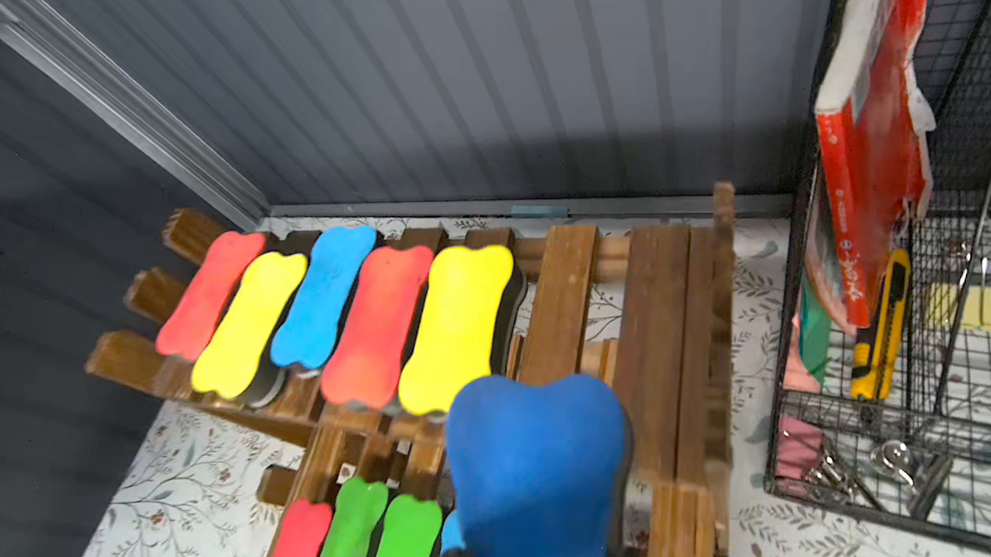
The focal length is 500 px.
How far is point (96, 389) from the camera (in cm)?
62.1
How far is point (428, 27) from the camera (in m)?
0.45
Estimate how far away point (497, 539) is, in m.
0.09
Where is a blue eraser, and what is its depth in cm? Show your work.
Position in the image: (303, 343)
Opposite edges: (294, 363), (353, 228)
Apparent size = √((353 − 294)² + (363 − 228)²) = 147 px
True size ≈ 6.8 cm
Distance = focal length × true size ÷ apparent size = 500 × 6.8 ÷ 147 = 23.1 cm
